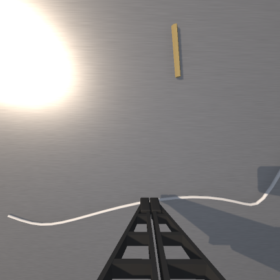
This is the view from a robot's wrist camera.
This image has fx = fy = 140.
Q: What's the range from the camera to the spot at pixel (185, 36)? (Unit: cm)
A: 12.0
Q: Let me know the depth of the spot at pixel (264, 136). (Unit: cm)
A: 13.5
Q: how far apart the spot at pixel (185, 36) and the spot at pixel (10, 135)
(Unit: cm)
A: 17.8
Q: which is deeper the spot at pixel (11, 173) or the spot at pixel (248, 279)
A: spot at pixel (248, 279)
